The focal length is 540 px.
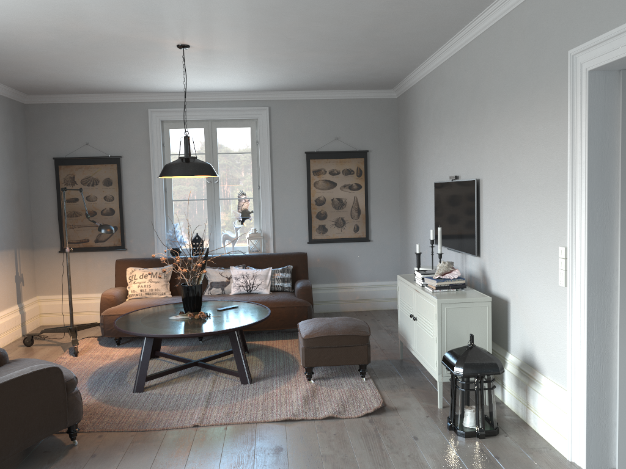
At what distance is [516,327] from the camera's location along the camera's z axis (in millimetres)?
3642

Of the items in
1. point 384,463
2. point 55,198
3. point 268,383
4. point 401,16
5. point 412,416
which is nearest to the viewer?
point 384,463

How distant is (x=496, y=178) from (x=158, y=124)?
4219 millimetres

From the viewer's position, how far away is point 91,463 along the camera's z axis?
10.1ft

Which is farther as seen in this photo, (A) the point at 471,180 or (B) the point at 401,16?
(A) the point at 471,180

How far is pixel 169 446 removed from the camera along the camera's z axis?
327cm

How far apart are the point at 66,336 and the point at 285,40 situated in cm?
402

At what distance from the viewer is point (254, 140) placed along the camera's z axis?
6671mm

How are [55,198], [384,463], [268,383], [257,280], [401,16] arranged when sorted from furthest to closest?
[55,198] > [257,280] > [268,383] > [401,16] > [384,463]

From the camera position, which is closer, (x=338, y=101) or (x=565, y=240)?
(x=565, y=240)

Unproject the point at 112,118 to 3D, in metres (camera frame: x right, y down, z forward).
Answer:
(-2.40, -1.34, 6.48)

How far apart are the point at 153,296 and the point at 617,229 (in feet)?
14.8

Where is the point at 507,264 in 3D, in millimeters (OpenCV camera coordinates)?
(1343, 229, 3740)

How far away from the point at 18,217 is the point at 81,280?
102cm

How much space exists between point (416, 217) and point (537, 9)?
121 inches

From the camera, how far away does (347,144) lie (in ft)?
22.1

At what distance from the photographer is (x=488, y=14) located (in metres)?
3.80

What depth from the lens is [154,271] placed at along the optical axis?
5.87m

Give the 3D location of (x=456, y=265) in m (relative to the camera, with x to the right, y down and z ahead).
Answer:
(1.27, 0.30, 4.79)

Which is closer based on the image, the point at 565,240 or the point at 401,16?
the point at 565,240

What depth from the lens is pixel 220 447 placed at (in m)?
3.23

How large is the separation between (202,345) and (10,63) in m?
3.15

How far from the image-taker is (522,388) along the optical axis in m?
3.49
